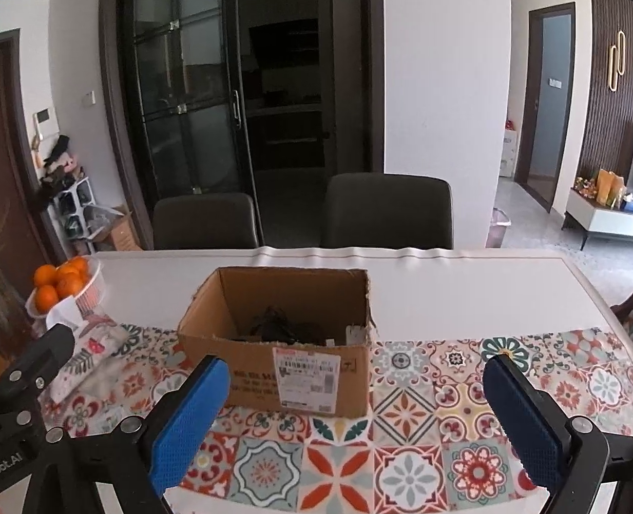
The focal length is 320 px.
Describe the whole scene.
Two black robot grippers with blue pads reach over a table in a home. The table has an open cardboard box, a bowl of round fruit and a colorful tile-patterned covering. Behind it are two dark chairs, a sliding door with glass panels and a pale wall.
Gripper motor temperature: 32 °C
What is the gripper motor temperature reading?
The gripper motor temperature is 32 °C.
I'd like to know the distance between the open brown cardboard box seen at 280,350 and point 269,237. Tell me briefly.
Around 80.0 in, point to point.
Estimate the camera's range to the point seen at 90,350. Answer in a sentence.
I'd estimate 18.9 in.
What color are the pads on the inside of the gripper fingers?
The pads are blue.
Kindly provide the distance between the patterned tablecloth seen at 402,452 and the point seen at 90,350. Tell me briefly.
About 22.6 in apart.
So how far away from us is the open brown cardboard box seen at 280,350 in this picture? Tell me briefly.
Close to 13.1 in.
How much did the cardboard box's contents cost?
Can't tell from the photo.
